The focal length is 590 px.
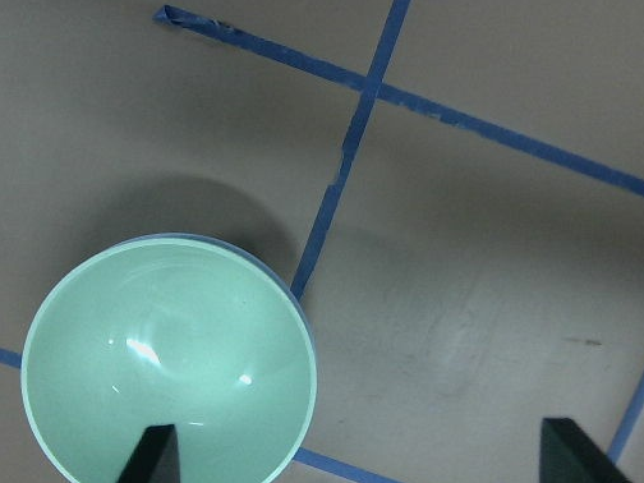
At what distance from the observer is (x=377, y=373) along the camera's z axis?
0.394 meters

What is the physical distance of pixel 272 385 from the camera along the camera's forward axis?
14.30 inches

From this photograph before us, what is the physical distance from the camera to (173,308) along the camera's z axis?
1.222 ft

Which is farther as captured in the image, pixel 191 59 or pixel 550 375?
pixel 550 375

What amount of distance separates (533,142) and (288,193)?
15.7 centimetres

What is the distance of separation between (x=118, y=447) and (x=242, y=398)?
77 mm

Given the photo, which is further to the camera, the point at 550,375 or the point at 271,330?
the point at 550,375

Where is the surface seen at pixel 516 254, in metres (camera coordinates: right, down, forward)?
(0.125, 0.008, 0.384)

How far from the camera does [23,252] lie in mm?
372

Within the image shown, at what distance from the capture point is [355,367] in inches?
15.45

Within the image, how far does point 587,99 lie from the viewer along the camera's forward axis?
0.370 metres

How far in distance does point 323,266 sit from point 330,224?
28 millimetres

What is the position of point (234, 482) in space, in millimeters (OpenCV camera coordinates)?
(-49, 133, 332)

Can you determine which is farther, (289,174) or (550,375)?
(550,375)

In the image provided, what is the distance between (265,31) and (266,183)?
0.093 m

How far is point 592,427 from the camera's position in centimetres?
40.5

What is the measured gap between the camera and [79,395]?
1.100 feet

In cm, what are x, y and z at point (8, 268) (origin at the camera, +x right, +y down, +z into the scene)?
(-20.0, 1.7, 37.3)

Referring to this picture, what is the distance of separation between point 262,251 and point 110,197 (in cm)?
10.1

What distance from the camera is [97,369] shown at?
35.0 cm

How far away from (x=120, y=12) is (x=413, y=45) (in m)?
0.179
